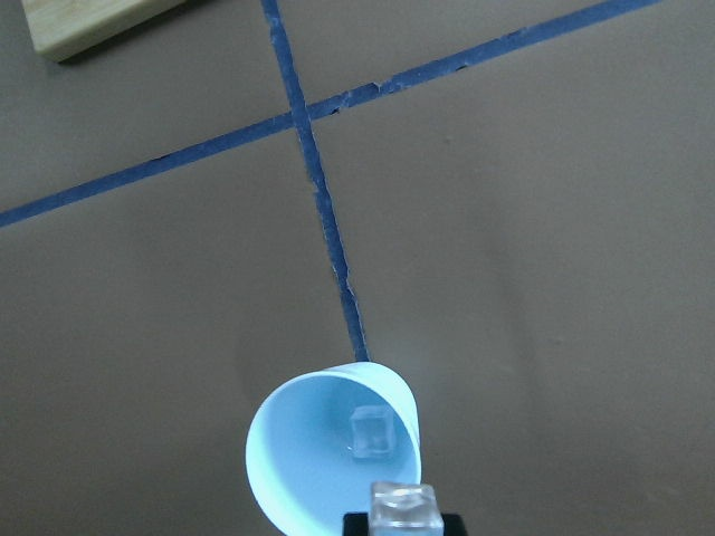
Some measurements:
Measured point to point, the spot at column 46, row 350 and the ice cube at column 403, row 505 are 30.0 centimeters apart.
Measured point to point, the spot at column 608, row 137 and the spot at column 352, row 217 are 14.4 centimeters apart.
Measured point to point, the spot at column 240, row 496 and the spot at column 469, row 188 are 23.0 centimeters apart.
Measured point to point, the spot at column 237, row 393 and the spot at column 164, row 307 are 7.2 centimeters apart.
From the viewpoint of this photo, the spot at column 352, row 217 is 30.3 centimeters away.
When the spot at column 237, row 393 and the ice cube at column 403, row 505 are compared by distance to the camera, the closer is the ice cube at column 403, row 505.
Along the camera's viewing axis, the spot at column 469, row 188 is 28.9 centimeters out.
